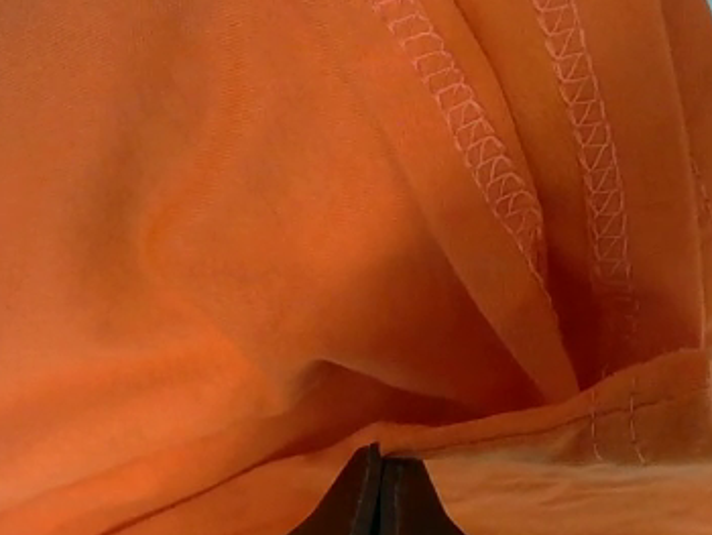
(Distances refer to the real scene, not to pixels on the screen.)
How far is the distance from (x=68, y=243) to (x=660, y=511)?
0.136 meters

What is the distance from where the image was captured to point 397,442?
6.20 inches

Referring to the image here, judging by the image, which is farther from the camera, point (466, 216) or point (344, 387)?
point (344, 387)

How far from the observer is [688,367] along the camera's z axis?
113mm

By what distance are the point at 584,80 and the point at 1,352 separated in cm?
14.2

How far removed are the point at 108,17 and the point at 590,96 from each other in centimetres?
8.4

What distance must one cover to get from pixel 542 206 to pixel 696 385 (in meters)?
0.044

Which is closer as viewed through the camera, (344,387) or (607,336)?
(607,336)

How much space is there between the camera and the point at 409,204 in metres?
0.151

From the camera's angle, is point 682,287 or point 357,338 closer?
point 682,287

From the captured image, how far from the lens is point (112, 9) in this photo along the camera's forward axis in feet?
0.485

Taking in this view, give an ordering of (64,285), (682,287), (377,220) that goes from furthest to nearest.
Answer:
(64,285), (377,220), (682,287)

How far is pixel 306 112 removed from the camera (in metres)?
0.149

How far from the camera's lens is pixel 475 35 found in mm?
134

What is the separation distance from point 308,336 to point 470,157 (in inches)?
1.96

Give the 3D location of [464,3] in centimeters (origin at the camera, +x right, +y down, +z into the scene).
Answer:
(1.7, -4.2, 13.2)

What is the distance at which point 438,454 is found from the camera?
0.150 meters

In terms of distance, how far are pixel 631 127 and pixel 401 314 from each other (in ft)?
0.185

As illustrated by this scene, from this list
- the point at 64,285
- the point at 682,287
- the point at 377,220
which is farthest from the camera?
the point at 64,285

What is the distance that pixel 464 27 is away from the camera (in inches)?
5.25

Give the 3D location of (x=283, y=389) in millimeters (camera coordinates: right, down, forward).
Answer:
(-16, 27, 176)

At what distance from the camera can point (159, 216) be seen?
166 millimetres

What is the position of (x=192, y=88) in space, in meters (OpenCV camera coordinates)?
(-0.029, -0.032, 0.152)
